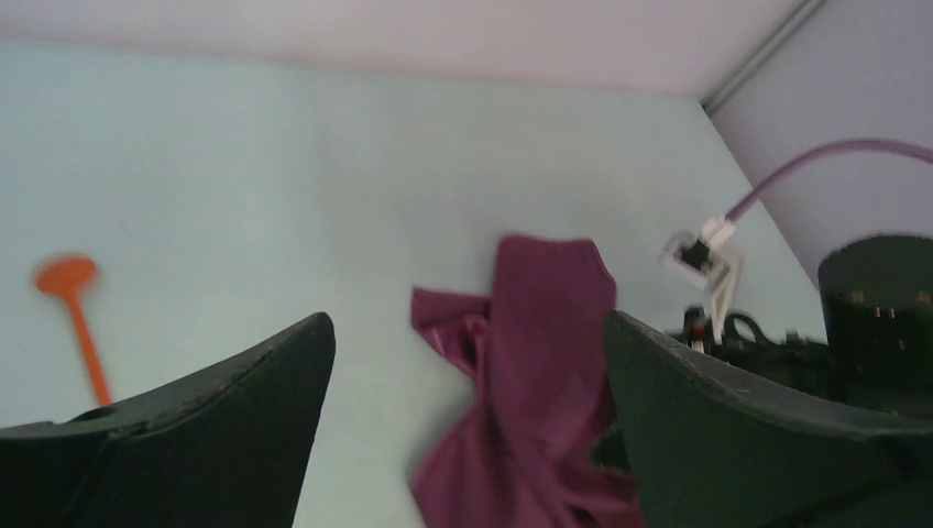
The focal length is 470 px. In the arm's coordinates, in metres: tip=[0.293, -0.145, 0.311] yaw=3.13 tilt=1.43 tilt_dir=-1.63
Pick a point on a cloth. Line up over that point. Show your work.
Cloth: pixel (506, 475)
Going straight down, the gripper lands at: (346, 465)
Error right in the picture ~ 0.134 m
Error up in the picture ~ -0.006 m
Picture right, in the arm's axes = (cos(yaw), sin(yaw)) = (cos(3.13), sin(3.13)) = (-1.000, 0.012)
Picture up, in the arm's axes = (-sin(yaw), cos(yaw)) = (-0.012, -1.000)
Move = error right * picture right + error up * picture up = 0.134 * (-1.000, 0.012) + (-0.006) * (-0.012, -1.000) = (-0.134, 0.008) m
Goal = tip + move = (0.293, -0.145) + (-0.134, 0.008) = (0.159, -0.137) m
Length of the move = sqrt((-0.134)**2 + 0.008**2) = 0.134 m
Lined up before moving (within 0.02 m)? 0.134 >= 0.02, so no
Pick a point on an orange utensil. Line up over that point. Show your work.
Orange utensil: pixel (66, 274)
Going straight down, the gripper lands at: (346, 465)
Error right in the picture ~ -0.248 m
Error up in the picture ~ 0.136 m
Picture right, in the arm's axes = (cos(yaw), sin(yaw)) = (cos(3.13), sin(3.13)) = (-1.000, 0.012)
Picture up, in the arm's axes = (-sin(yaw), cos(yaw)) = (-0.012, -1.000)
Move = error right * picture right + error up * picture up = -0.248 * (-1.000, 0.012) + 0.136 * (-0.012, -1.000) = (0.246, -0.139) m
Goal = tip + move = (0.293, -0.145) + (0.246, -0.139) = (0.539, -0.284) m
Length of the move = sqrt(0.246**2 + (-0.139)**2) = 0.283 m
Lined up before moving (within 0.02 m)? 0.283 >= 0.02, so no
